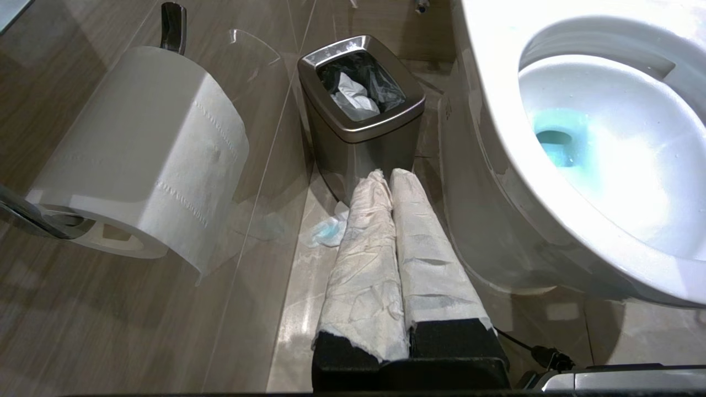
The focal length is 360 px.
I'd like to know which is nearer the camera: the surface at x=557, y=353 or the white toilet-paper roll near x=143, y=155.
Should be the white toilet-paper roll near x=143, y=155.
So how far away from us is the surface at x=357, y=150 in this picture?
64.0 cm or so.
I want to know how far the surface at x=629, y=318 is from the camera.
The surface at x=629, y=318 sits about 71.1 cm away.
